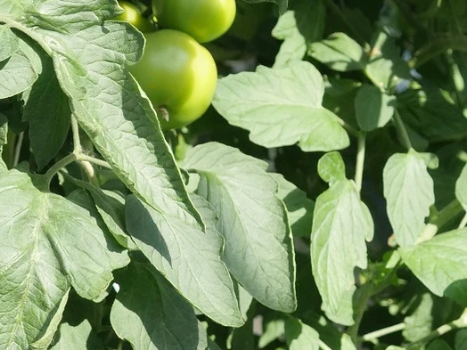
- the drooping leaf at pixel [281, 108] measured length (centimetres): 10.0
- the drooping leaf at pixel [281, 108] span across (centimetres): 6.5
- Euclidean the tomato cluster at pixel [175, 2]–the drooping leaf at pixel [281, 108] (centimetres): 13.1
